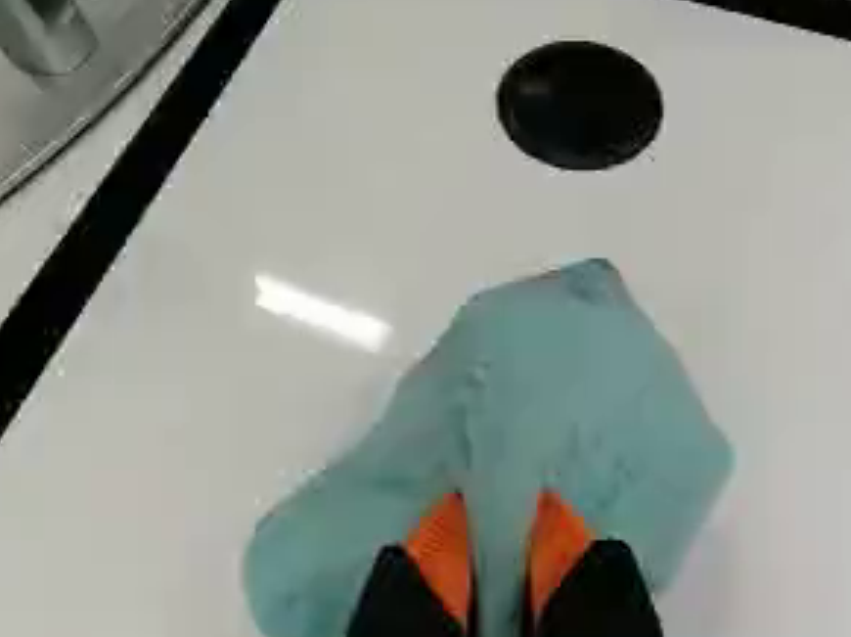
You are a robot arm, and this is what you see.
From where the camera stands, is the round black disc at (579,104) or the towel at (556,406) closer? That's the towel.
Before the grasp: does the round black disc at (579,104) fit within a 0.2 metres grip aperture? yep
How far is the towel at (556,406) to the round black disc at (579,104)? ~25.5 centimetres
